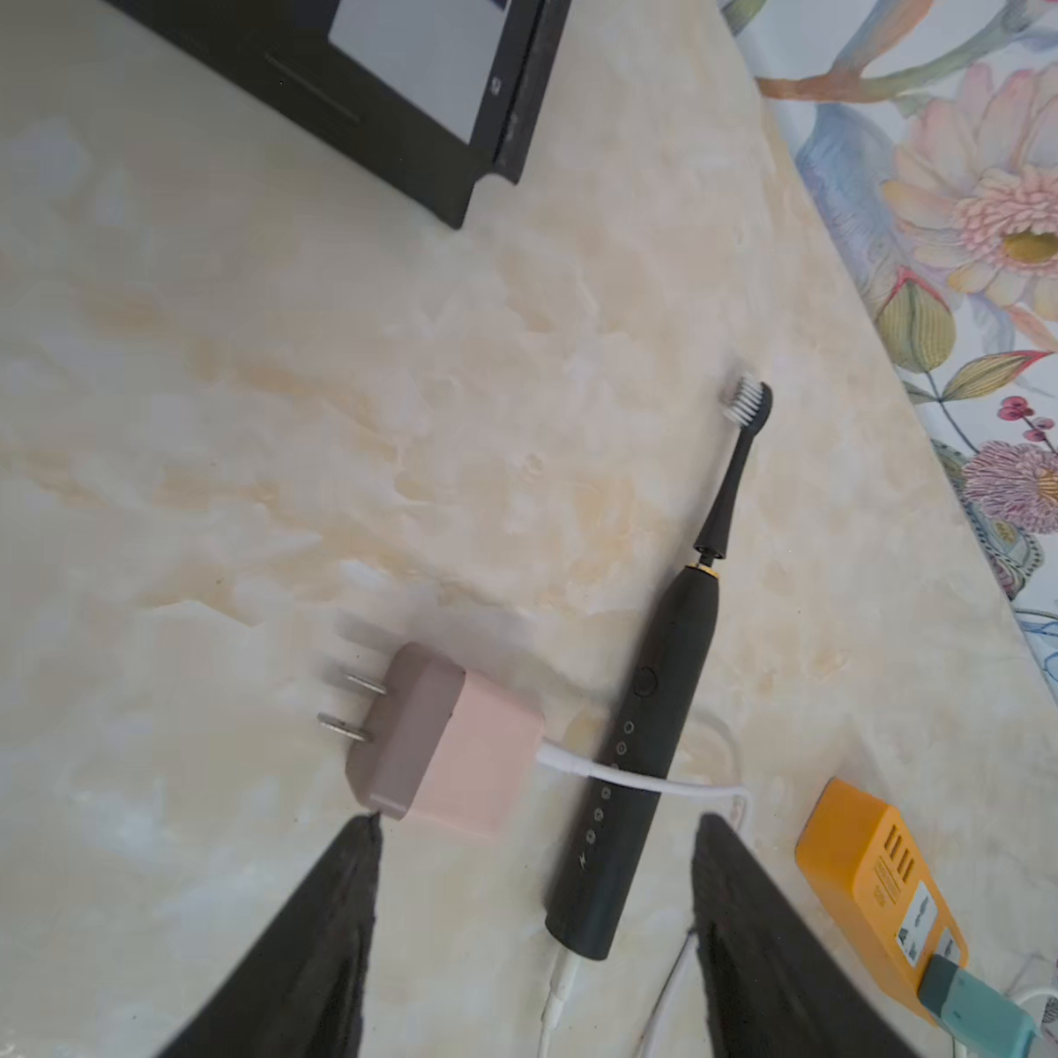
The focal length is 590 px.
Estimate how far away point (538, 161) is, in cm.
20.3
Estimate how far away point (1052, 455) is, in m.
0.36
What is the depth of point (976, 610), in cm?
41.6
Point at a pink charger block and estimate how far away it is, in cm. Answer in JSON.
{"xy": [444, 762], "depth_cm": 16.5}
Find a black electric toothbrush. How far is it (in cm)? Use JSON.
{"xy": [614, 817], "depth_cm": 21.3}
